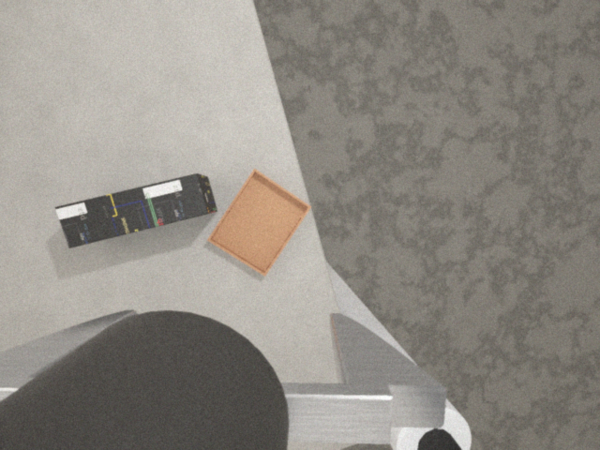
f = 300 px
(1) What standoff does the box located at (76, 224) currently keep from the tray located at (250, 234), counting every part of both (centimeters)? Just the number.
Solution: 0.8
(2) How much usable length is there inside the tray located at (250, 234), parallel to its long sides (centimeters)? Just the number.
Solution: 8.2
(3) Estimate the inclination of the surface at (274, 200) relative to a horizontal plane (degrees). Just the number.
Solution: 0
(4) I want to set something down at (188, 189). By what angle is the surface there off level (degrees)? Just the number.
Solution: 0
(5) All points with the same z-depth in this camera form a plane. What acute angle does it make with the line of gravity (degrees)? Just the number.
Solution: 82
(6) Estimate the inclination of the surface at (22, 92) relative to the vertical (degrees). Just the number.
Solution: 90
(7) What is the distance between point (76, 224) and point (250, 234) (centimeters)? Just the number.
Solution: 15.1
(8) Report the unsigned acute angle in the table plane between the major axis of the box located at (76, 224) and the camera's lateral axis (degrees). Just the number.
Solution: 14
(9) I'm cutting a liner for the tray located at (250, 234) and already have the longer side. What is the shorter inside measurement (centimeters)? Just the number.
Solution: 6.5
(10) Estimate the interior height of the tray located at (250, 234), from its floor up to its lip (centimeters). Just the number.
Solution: 0.8
